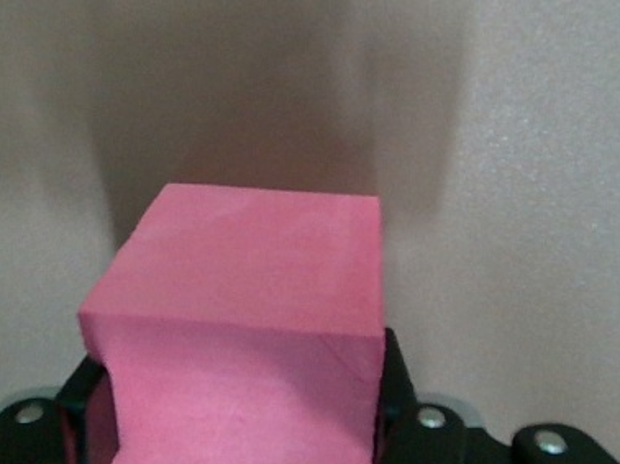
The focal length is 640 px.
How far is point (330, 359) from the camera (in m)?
0.119
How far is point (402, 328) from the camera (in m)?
0.181
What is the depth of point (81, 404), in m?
0.121
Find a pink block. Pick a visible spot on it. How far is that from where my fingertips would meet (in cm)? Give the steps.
Where the fingertips would meet: pixel (250, 378), depth ≈ 16.4 cm
Pink block: pixel (232, 320), depth ≈ 12.0 cm
Ahead = object depth - fingertip depth = 12.0 - 16.4 = -4.4 cm
Right of the fingertips ≈ -0.1 cm
Down from the fingertips ≈ -2.8 cm
Straight-line distance = sqrt(ahead^2 + right^2 + down^2) = sqrt((-4.4)^2 + (-0.1)^2 + (-2.8)^2) = 5.2 cm
